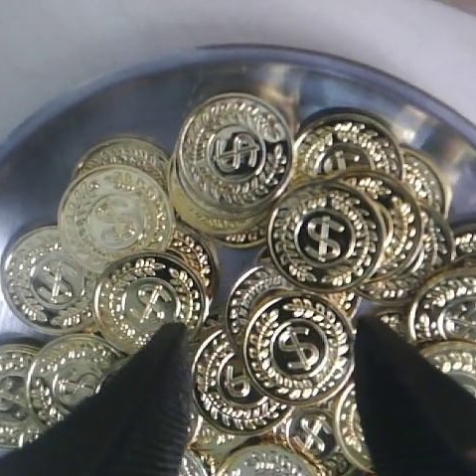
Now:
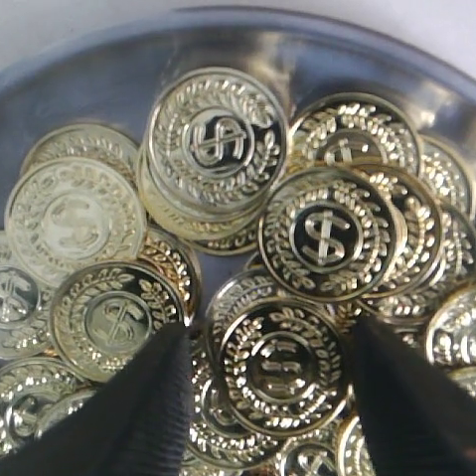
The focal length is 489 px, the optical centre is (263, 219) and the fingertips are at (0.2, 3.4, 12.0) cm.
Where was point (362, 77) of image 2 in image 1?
[354, 100]
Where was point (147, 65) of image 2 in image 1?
[177, 90]
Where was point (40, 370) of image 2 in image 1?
[80, 344]
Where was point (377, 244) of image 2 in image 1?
[367, 243]
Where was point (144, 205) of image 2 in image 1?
[173, 205]
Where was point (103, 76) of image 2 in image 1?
[141, 99]
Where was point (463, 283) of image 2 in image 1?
[439, 271]
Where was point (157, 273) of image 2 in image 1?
[183, 262]
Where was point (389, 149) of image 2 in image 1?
[376, 159]
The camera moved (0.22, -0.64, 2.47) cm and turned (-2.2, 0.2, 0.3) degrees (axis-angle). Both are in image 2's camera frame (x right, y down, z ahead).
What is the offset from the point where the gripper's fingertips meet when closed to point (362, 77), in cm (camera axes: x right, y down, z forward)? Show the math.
In image 1: (354, 100)
Lens distortion: small
Without the rotation = (354, 100) rotated by (2.2, -0.2, -0.3) degrees = (352, 80)
Parallax in x = 352 - 362 = -10 px
Pixels from centre = 352 - 263 = 89 px
Depth = (focal length * move right - pixels from centre * move ahead) / parallax = (489 * 0.22 - 89 * 2.47) / (-10) = (107.58 - 219.83) / (-10) = -112.25 / (-10) = 11.2 cm
Right of the camera = (x - centre x) * depth / focal length = (362 - 263) * 11.2 / 489 = 2.3 cm
Down from the camera = (y - centre y) * depth / focal length = (77 - 219) * 11.2 / 489 = -3.3 cm
Offset = (right, down, depth) - fingertips = (2.3, -3.3, 11.2) - (0.2, 3.4, 12.0) = (2.1, -6.7, -0.8) cm
Would closing now pinch that exact spot? no
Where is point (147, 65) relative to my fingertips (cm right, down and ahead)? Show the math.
In image 1: (177, 90)
Lens distortion: small
Without the rotation = (177, 90) rotated by (2.2, -0.2, -0.3) degrees = (174, 70)
Parallax in x = 174 - 147 = 27 px
Pixels from centre = 174 - 263 = -89 px
Depth = (focal length * move right - pixels from centre * move ahead) / parallax = (489 * 0.22 - (-89) * 2.47) / 27 = (107.58 - (-219.83)) / 27 = 327.41 / 27 = 12.1 cm
Right of the camera = (x - centre x) * depth / focal length = (147 - 263) * 12.1 / 489 = -2.9 cm
Down from the camera = (y - centre y) * depth / focal length = (65 - 219) * 12.1 / 489 = -3.8 cm
Offset = (right, down, depth) - fingertips = (-2.9, -3.8, 12.1) - (0.2, 3.4, 12.0) = (-3.1, -7.2, 0.1) cm
Would closing now pinch that exact spot? no
